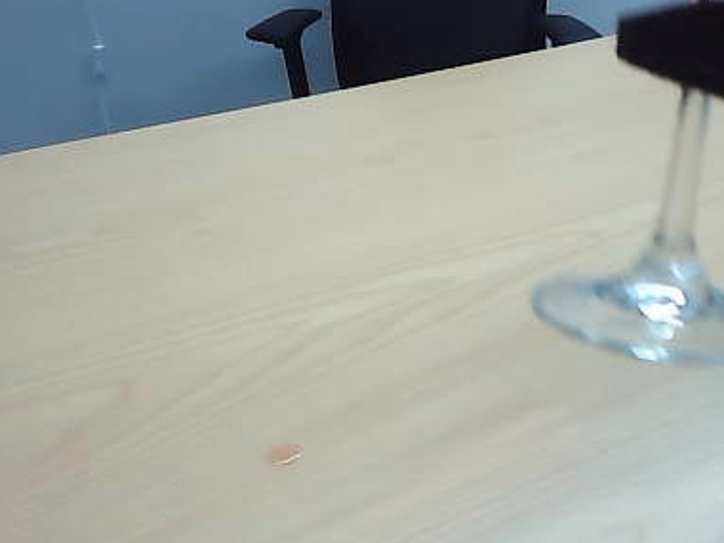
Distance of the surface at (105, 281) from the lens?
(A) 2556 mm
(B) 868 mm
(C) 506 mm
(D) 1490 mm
C
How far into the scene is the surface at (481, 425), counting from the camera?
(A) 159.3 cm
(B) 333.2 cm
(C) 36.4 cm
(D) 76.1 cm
C
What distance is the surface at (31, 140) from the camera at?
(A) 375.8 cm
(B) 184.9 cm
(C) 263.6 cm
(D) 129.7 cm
B
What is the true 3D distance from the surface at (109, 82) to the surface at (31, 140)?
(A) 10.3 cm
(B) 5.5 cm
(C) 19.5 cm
C
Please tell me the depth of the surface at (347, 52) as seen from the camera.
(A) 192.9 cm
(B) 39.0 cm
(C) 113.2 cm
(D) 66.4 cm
A
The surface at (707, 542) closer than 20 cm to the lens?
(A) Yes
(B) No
B
